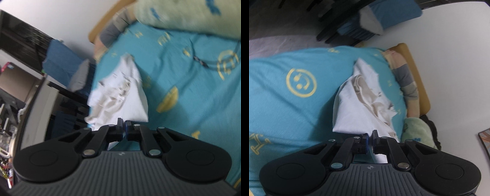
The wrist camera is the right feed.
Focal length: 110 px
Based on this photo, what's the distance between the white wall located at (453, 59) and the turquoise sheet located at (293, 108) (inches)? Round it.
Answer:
roughly 57 inches
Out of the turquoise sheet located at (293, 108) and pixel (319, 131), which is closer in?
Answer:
The turquoise sheet located at (293, 108), I think.
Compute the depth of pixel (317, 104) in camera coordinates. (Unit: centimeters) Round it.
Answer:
Its depth is about 24 centimeters.
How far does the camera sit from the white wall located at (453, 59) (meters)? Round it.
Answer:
0.98 meters, roughly.
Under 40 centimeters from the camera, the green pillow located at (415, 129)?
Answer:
No
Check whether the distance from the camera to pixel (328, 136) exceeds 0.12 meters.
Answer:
Yes
